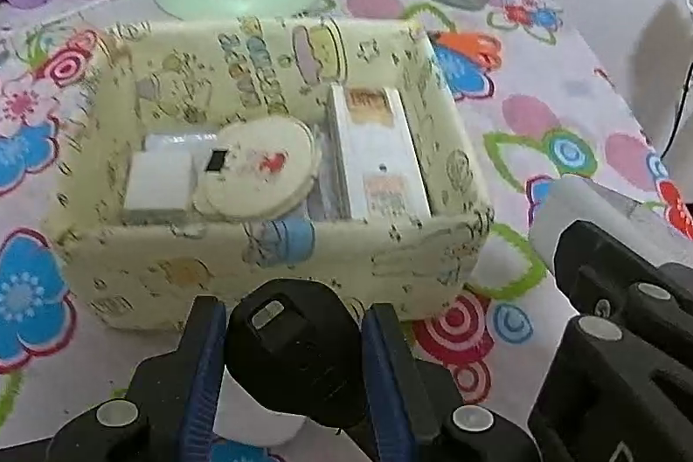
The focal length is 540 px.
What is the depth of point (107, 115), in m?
0.286
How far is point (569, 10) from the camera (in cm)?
68.1
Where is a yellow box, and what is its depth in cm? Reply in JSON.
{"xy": [153, 74], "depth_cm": 32.5}
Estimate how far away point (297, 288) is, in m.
0.123
